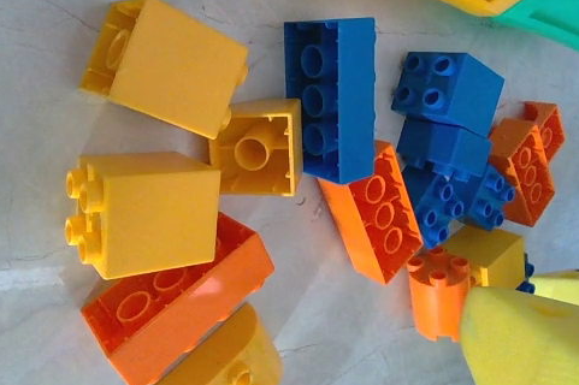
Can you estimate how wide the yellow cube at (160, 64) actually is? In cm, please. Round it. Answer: 3
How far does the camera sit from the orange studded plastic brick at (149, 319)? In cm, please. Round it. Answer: 16
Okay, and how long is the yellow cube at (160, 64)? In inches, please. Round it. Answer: 2
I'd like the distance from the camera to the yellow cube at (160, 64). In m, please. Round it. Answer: 0.14
